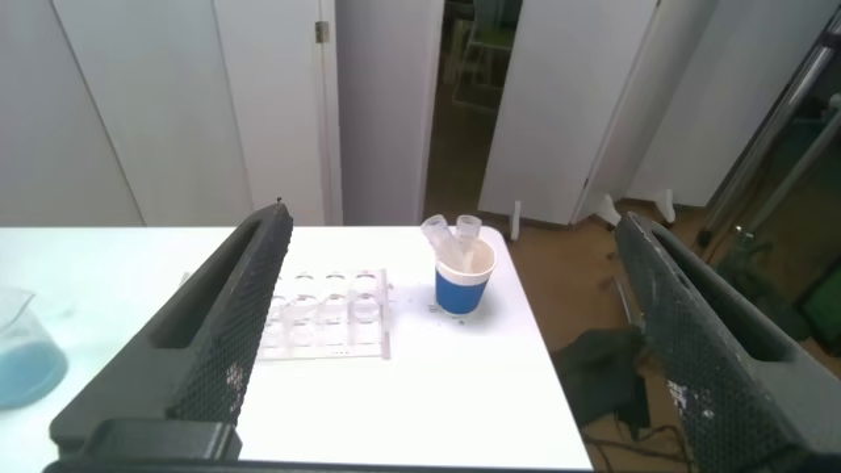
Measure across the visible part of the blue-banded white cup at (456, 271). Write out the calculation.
Real size ≈ 6.5 cm
Opposite edges: (436, 263), (485, 284)
Size in pixels = √((485 - 436)² + (284 - 263)²) = 53 px
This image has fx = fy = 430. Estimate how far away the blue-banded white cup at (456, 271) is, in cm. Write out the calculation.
Distance from the camera = focal length × real size / size in pixels = 430 × 6.5 / 53 = 52.7 cm
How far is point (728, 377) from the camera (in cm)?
7.6
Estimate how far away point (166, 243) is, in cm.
62.3
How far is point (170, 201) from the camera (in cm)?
147.3
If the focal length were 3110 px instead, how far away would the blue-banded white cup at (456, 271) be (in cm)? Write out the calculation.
Distance from the camera = focal length × real size / size in pixels = 3110 × 6.5 / 53 = 381.4 cm
